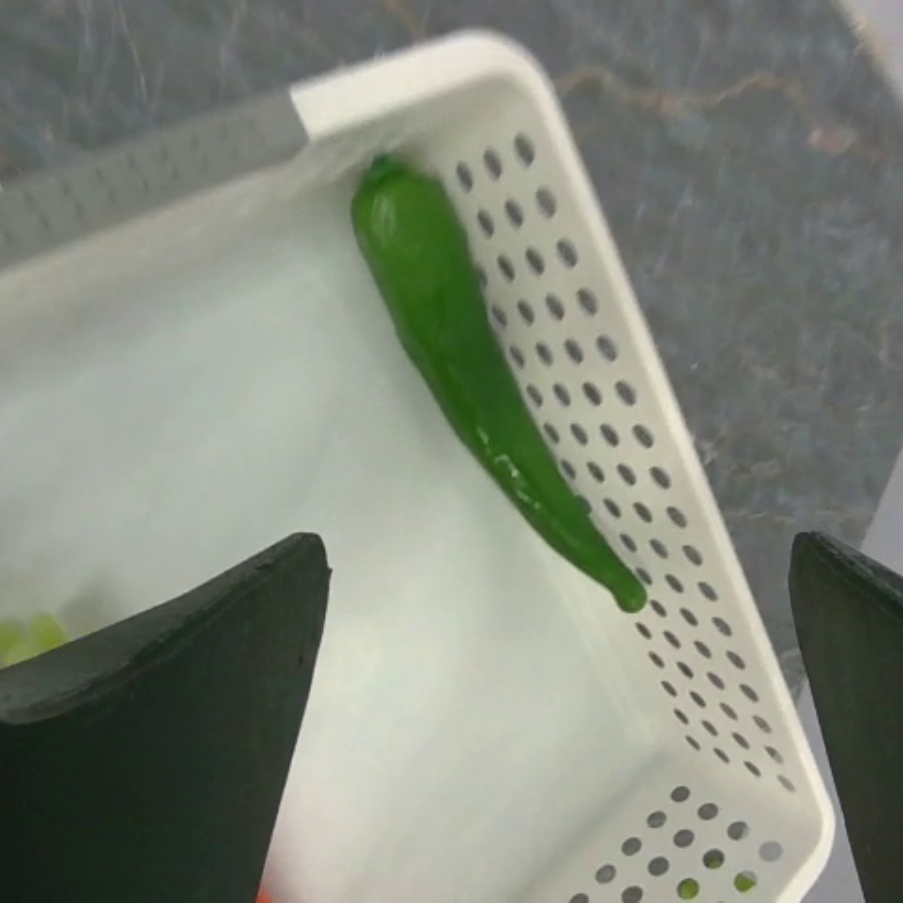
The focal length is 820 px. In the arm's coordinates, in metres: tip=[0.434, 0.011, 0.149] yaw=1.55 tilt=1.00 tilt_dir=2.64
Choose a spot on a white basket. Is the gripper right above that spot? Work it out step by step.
White basket: at (57, 433)
Going straight down, the gripper lands at: (311, 490)
Error right in the image: about -0.069 m
Error up in the image: about 0.020 m
Image right, in the arm's axes = (cos(yaw), sin(yaw)) = (cos(1.55), sin(1.55)) = (0.021, 1.000)
Image up, in the arm's axes = (-sin(yaw), cos(yaw)) = (-1.000, 0.021)
Move = error right * image right + error up * image up = -0.069 * (0.021, 1.000) + 0.020 * (-1.000, 0.021) = (-0.021, -0.069) m
Target = tip + move = (0.434, 0.011) + (-0.021, -0.069) = (0.413, -0.058) m
Length of the move = sqrt((-0.021)^2 + (-0.069)^2) = 0.072 m
Lined up (within 0.02 m)? 0.072 >= 0.02, so no
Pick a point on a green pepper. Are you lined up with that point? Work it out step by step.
Green pepper: at (407, 217)
Going straight down, the gripper lands at: (311, 490)
Error right in the image: about 0.019 m
Error up in the image: about 0.083 m
Image right, in the arm's axes = (cos(yaw), sin(yaw)) = (cos(1.55), sin(1.55)) = (0.021, 1.000)
Image up, in the arm's axes = (-sin(yaw), cos(yaw)) = (-1.000, 0.021)
Move = error right * image right + error up * image up = 0.019 * (0.021, 1.000) + 0.083 * (-1.000, 0.021) = (-0.083, 0.021) m
Target = tip + move = (0.434, 0.011) + (-0.083, 0.021) = (0.351, 0.032) m
Length of the move = sqrt((-0.083)^2 + 0.021^2) = 0.086 m
Lined up (within 0.02 m)? 0.086 >= 0.02, so no
